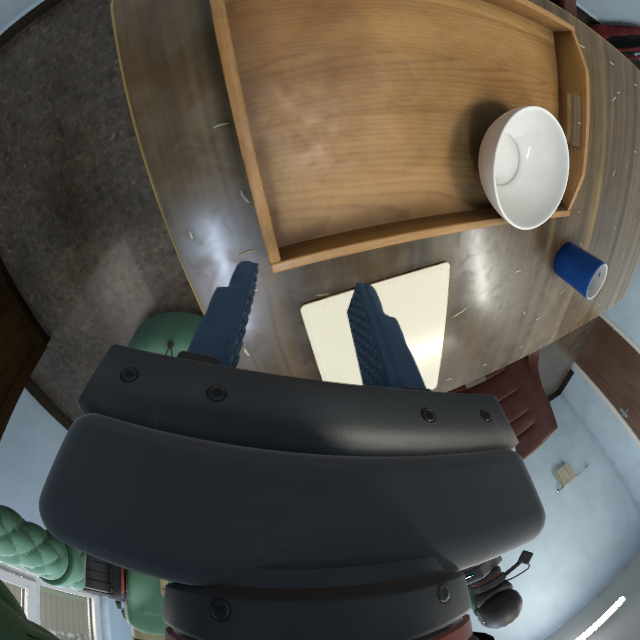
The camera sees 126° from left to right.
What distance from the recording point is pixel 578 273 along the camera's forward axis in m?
0.374

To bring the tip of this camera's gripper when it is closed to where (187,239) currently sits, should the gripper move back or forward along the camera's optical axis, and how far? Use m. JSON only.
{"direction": "forward", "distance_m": 0.126}

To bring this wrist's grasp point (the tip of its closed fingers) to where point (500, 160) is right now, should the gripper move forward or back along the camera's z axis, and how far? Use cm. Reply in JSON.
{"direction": "forward", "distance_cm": 12.6}

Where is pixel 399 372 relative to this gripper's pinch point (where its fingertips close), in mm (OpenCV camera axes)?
(35, 35, -55)

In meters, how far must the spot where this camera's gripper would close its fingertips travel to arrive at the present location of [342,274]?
0.204

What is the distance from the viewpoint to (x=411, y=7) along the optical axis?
16.0 cm

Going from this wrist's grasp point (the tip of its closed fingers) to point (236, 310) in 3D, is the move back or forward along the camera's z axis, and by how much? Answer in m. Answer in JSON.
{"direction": "back", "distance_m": 0.047}

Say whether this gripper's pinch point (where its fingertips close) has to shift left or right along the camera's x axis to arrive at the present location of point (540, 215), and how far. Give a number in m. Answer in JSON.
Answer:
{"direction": "right", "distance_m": 0.289}

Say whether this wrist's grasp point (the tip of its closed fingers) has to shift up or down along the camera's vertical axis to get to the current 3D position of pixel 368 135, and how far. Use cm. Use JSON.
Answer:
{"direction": "up", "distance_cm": 16.8}

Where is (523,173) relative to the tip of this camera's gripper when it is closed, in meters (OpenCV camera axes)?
(0.278, -0.178, 0.133)

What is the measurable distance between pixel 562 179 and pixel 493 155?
14.5 cm

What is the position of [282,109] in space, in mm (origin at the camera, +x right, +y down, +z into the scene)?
(-34, -193, 216)

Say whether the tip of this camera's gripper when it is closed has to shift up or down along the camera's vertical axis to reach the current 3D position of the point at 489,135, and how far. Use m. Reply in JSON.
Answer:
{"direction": "up", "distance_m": 0.172}

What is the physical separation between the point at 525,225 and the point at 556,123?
13.8 centimetres

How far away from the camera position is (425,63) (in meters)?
0.204

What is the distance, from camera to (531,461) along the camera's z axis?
98.84 inches

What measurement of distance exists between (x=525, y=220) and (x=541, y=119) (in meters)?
0.132

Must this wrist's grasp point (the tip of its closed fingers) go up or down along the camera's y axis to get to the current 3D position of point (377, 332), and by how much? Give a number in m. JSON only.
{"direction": "down", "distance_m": 0.022}

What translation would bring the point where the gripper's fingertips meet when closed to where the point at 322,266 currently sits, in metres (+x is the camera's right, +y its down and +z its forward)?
(0.011, -0.046, 0.184)

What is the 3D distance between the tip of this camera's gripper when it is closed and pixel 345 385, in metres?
0.090
